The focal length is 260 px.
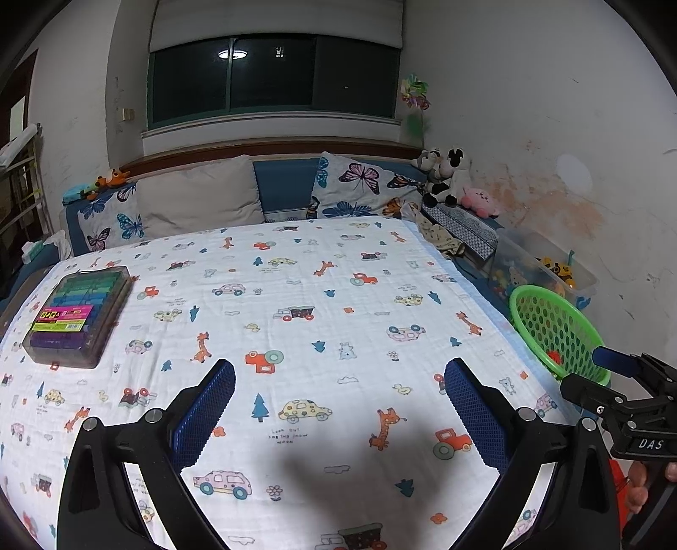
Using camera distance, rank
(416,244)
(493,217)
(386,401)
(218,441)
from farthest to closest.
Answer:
1. (493,217)
2. (416,244)
3. (386,401)
4. (218,441)

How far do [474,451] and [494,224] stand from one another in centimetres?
119.4

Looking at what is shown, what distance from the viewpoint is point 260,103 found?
1.57m

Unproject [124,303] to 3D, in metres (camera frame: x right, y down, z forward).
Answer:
(-0.369, 0.026, 0.338)

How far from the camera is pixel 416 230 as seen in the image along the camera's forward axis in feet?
2.05

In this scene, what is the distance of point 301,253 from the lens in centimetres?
49.1

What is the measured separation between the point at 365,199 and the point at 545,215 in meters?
0.88

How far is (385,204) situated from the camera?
4.075 feet

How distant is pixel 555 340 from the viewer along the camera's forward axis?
43.6 cm

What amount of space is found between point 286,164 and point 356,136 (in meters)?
0.94

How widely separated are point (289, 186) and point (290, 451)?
1226 millimetres

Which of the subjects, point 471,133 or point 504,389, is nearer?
point 504,389

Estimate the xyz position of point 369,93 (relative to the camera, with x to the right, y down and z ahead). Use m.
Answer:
(0.265, -1.622, 1.724)

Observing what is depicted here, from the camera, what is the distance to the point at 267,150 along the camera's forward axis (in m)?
1.36

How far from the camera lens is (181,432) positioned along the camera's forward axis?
5.9 cm

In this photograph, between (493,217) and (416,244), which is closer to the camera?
(416,244)

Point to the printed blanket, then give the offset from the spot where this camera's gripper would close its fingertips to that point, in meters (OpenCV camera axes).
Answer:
(295, 296), offset (-0.062, -0.022, 0.255)

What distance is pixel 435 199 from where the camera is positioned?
1.31 metres
